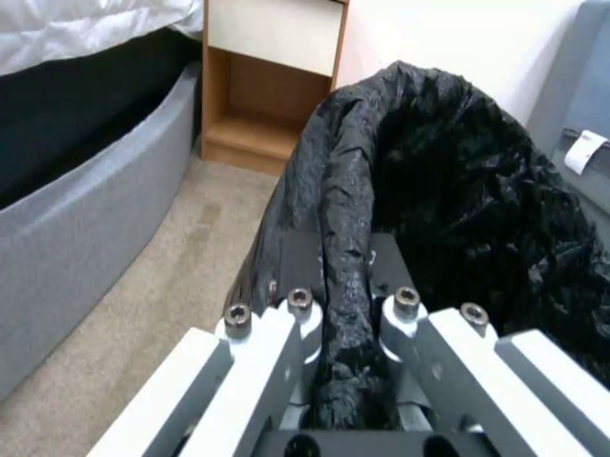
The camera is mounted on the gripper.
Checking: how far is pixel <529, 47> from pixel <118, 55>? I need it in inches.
53
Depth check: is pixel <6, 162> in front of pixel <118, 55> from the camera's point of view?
yes
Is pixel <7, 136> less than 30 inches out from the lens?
yes
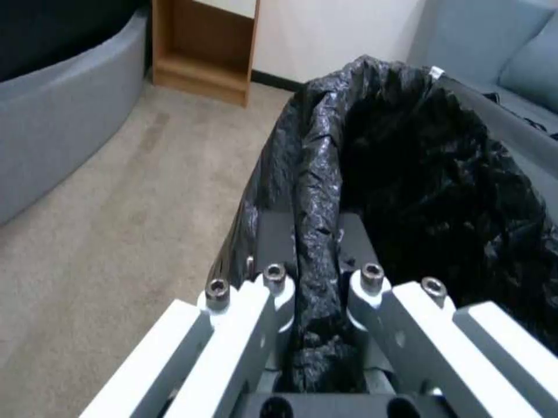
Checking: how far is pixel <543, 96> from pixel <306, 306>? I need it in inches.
62
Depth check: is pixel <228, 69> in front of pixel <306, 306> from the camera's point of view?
no
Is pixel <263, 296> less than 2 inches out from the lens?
no
